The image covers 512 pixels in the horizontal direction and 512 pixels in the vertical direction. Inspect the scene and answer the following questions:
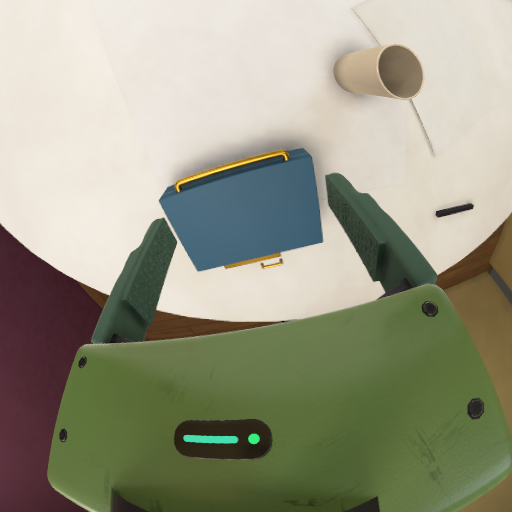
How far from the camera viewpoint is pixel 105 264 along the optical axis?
513mm

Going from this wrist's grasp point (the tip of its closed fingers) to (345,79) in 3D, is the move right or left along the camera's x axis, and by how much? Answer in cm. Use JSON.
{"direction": "right", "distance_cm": 13.8}

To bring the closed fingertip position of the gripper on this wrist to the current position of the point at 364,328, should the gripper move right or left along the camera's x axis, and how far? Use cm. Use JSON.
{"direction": "right", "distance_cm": 2.9}

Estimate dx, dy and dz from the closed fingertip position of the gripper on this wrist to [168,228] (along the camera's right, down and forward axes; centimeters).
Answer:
(-5.1, 1.1, 0.3)

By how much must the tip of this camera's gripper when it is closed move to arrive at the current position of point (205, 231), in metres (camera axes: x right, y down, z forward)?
(-0.076, -0.011, 0.230)

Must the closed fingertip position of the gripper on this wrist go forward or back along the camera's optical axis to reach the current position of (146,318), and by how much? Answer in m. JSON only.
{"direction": "back", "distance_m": 0.042}

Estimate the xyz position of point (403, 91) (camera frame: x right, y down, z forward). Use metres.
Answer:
(0.192, -0.214, 0.203)

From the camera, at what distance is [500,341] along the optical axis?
1238 millimetres

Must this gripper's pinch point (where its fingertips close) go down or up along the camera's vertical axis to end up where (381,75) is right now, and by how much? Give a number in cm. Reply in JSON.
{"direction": "up", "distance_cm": 25.2}

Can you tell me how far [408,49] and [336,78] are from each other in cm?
14.7

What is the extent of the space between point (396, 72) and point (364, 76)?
0.073 m

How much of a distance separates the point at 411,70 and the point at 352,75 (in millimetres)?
83

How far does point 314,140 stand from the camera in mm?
356

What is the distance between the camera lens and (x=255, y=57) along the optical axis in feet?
0.860

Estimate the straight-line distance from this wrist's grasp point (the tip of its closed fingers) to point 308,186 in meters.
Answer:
0.218

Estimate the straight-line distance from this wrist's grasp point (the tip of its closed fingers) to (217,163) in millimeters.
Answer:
275

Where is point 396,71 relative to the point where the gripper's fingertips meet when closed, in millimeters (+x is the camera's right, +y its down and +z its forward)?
(203, -228, 64)

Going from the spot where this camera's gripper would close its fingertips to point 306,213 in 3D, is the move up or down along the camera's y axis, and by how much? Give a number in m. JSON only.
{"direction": "up", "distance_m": 0.039}

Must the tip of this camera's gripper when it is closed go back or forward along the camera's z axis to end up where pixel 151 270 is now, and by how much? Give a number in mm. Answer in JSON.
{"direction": "back", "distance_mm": 27}

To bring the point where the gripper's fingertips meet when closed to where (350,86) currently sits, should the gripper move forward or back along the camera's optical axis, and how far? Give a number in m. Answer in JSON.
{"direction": "forward", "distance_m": 0.116}
